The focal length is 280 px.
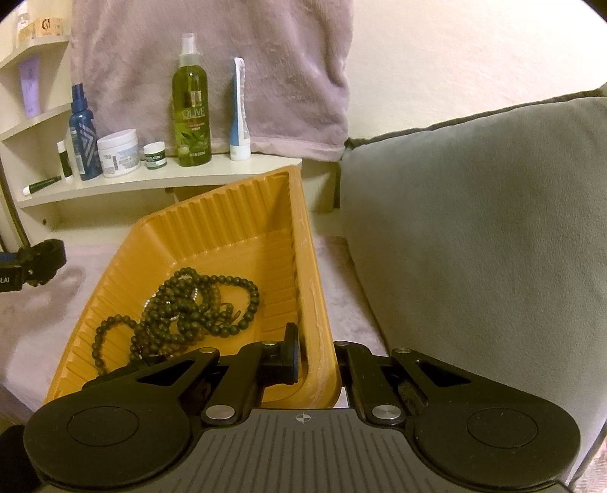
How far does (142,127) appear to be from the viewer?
331mm

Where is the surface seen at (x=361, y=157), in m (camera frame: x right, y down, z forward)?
(0.066, -0.123, 0.315)

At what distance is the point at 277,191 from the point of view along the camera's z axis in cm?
29.9

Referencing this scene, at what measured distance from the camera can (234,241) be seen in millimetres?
316

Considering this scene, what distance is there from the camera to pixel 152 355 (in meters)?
0.185

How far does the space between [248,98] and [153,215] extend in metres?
0.194

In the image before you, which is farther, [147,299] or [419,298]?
[147,299]

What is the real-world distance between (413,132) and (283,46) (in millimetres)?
194

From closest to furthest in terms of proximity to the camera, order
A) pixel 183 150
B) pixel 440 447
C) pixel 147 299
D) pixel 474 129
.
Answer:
pixel 440 447 < pixel 474 129 < pixel 147 299 < pixel 183 150

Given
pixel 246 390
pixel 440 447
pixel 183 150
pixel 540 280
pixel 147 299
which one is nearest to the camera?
pixel 440 447

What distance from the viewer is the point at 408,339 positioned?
0.713ft

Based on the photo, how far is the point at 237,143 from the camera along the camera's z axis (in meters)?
0.334

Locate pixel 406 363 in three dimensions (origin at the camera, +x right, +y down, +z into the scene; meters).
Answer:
(0.029, 0.029, 0.074)

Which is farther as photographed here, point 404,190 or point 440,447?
point 404,190

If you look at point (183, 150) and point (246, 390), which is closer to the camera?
point (246, 390)

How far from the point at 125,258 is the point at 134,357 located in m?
0.110

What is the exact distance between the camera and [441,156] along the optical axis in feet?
0.659

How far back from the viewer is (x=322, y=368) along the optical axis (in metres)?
0.087

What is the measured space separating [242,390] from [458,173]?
0.662 feet

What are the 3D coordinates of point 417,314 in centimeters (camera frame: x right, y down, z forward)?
(8.8, 4.1, 20.8)

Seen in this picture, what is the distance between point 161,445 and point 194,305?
213mm

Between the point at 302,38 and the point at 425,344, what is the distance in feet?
1.202

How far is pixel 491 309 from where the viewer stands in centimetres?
15.5
